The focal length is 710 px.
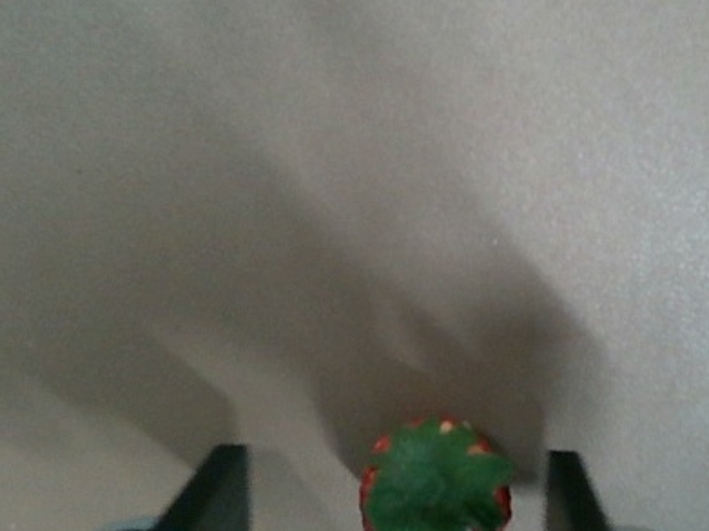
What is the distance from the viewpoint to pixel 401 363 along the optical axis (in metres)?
0.155

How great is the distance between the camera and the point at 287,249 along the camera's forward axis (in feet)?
0.496

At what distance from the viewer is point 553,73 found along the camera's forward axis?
13.4 cm

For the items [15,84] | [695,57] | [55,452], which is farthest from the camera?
[55,452]

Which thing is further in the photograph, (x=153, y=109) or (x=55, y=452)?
(x=55, y=452)

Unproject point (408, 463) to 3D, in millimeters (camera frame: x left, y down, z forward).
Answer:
(-12, 42, 151)

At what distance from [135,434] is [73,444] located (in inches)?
0.59

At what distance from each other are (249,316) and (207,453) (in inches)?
1.40

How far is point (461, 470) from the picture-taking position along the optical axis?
0.490 feet

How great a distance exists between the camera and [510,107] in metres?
0.137

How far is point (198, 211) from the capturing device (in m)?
0.152

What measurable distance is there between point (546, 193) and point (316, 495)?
0.087 meters

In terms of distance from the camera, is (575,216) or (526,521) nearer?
(575,216)

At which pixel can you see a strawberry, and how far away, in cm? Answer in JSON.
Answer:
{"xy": [436, 493], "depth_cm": 15.0}

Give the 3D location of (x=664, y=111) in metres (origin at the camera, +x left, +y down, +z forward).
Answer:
(-0.062, -0.031, 0.133)

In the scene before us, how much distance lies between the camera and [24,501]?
0.177 m

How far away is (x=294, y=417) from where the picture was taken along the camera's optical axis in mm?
162

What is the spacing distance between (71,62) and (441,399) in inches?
4.09
